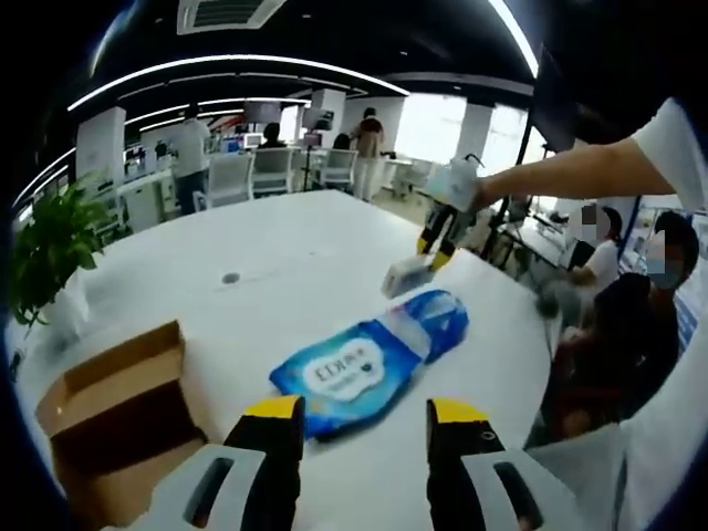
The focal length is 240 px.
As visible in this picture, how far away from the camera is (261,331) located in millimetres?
355

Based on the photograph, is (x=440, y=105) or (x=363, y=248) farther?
(x=440, y=105)

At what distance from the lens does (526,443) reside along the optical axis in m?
0.237

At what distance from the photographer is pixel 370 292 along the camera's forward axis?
486mm

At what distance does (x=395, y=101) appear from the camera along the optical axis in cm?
443.6

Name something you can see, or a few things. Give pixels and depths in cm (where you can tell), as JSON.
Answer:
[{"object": "blue EDI wipes pack", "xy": [352, 374], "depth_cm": 27.8}, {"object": "small round port", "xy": [229, 279], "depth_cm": 45.0}, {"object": "open brown shoe box", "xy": [111, 403]}, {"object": "potted plant", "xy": [50, 249]}, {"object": "white printed packet", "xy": [405, 274], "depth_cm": 37.3}, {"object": "white round table", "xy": [277, 254], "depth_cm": 55.6}]

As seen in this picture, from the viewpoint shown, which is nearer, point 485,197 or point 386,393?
point 386,393

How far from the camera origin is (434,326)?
0.359 meters

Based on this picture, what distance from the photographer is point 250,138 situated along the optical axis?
2.427m

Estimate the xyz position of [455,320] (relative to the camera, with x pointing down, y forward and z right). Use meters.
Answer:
(0.055, 0.380, 0.154)

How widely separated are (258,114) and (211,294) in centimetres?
310.2

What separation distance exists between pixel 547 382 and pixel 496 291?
11.91 inches

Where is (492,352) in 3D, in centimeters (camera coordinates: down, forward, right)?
(12.3, 38.9, 24.4)

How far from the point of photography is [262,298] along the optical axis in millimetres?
421

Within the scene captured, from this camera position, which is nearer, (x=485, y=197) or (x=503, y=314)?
(x=485, y=197)

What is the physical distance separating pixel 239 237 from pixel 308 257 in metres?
0.248

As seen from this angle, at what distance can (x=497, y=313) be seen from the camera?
19.47 inches

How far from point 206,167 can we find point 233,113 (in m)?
5.521
